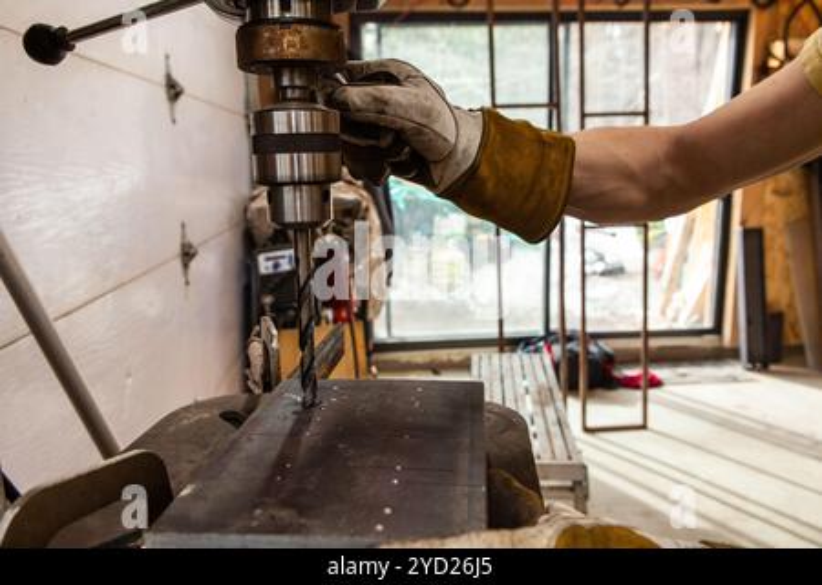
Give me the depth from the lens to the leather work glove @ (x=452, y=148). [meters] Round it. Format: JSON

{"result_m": 1.00}

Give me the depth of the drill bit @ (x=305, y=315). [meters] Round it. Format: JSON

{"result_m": 0.92}

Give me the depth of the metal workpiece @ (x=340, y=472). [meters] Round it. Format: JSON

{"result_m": 0.82}

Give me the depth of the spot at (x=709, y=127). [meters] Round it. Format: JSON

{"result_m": 1.15}

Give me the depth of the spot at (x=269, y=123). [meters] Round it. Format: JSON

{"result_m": 0.83}

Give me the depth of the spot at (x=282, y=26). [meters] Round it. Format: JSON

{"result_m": 0.83}

